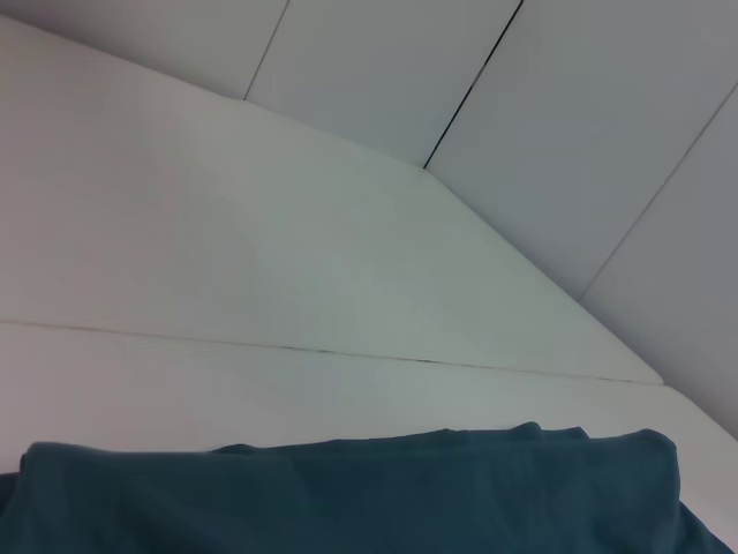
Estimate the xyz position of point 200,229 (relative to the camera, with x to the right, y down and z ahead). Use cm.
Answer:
(-13.2, -4.3, 57.8)

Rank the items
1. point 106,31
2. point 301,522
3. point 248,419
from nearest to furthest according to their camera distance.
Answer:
point 301,522
point 248,419
point 106,31

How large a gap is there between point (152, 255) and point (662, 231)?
0.720m

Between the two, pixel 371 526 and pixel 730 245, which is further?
pixel 730 245

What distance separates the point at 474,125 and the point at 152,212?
2.509ft

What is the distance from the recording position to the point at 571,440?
1.901 ft

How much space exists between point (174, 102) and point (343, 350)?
0.468 metres

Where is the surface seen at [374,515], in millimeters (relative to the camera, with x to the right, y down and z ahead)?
(7, 124, 374)

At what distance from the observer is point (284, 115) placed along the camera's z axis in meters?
1.057

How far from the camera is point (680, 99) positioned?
951mm

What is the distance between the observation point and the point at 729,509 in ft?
2.090

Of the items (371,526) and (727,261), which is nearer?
(371,526)

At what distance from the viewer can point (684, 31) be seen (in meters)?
0.952

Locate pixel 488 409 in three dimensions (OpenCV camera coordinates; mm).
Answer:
(101, 102, 563)

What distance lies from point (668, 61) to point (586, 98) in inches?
4.87

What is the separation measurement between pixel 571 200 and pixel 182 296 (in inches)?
29.20

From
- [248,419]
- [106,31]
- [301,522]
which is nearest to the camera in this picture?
[301,522]

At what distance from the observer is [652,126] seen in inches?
38.49

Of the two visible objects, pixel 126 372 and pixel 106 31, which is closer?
pixel 126 372

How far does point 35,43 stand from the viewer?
0.772 m

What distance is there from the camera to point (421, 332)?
626 mm

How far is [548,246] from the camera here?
1084 millimetres

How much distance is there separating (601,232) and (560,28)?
33.0 centimetres
